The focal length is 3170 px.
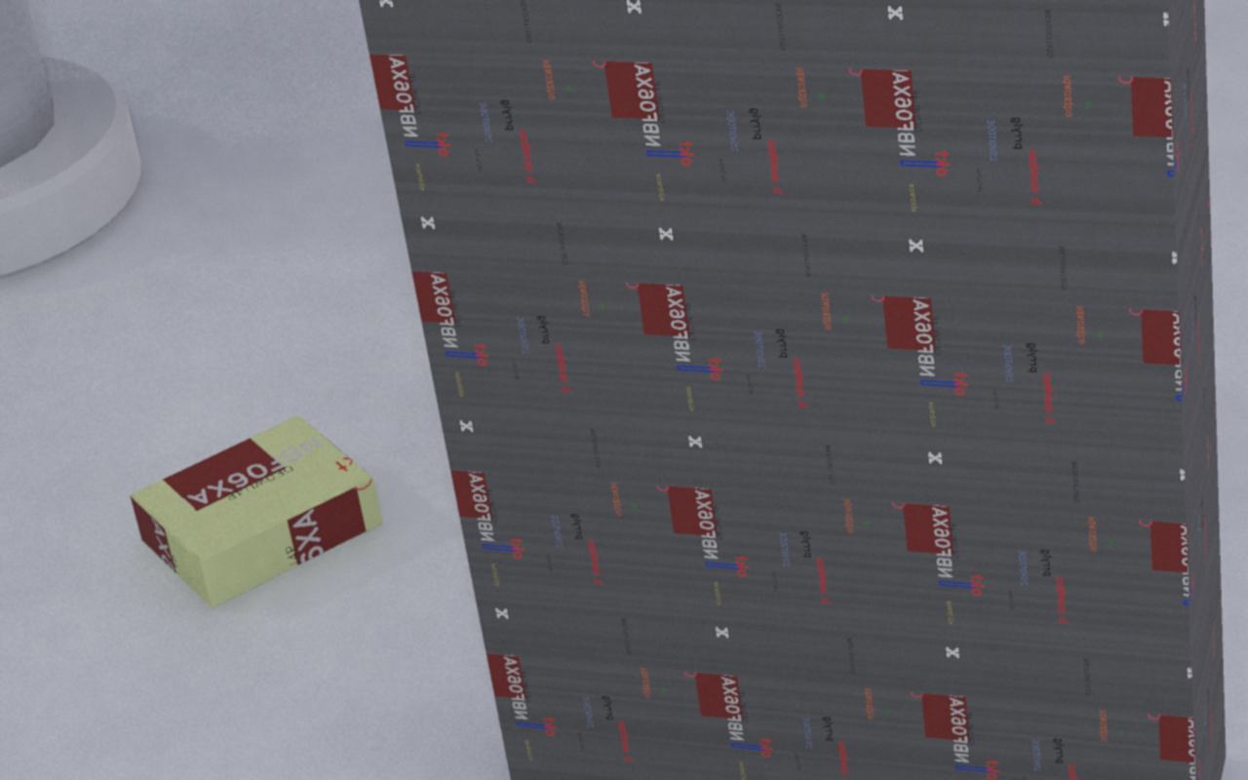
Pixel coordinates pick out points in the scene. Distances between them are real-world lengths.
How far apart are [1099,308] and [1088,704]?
0.134 meters

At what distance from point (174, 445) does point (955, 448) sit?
415 millimetres

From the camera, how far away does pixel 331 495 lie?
43.43 inches

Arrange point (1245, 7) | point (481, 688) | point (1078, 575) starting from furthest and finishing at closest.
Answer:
point (1245, 7), point (481, 688), point (1078, 575)

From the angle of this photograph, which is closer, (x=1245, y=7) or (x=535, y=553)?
(x=535, y=553)

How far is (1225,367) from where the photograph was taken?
1.136 m

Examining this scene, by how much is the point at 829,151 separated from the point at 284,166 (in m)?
0.570

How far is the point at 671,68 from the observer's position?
0.812m

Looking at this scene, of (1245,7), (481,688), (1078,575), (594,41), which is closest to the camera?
(594,41)

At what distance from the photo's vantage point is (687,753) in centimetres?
94.9

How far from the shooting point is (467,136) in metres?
0.842

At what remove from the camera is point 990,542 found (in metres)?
0.870

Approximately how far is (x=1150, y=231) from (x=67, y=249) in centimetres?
62.1

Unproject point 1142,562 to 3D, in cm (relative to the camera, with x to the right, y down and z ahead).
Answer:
(14.0, 4.7, 85.9)

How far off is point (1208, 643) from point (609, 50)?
0.252 metres

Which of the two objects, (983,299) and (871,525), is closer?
(983,299)

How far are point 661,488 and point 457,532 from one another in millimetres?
231

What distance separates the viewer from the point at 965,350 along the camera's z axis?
83.5cm

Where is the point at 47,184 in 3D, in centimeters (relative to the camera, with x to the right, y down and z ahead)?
(-23.4, -8.3, 128.9)

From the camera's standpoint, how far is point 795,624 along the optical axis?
907mm

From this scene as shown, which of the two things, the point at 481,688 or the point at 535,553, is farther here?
the point at 481,688

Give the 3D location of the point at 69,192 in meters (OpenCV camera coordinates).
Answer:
(-0.226, -0.081, 1.295)

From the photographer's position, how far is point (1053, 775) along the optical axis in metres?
0.912
